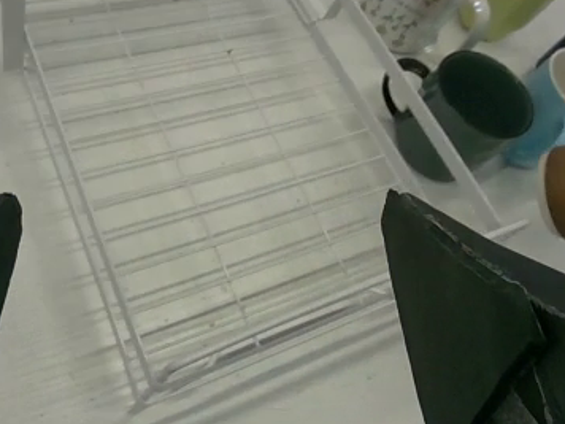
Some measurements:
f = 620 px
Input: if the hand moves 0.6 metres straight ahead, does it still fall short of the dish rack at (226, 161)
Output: no
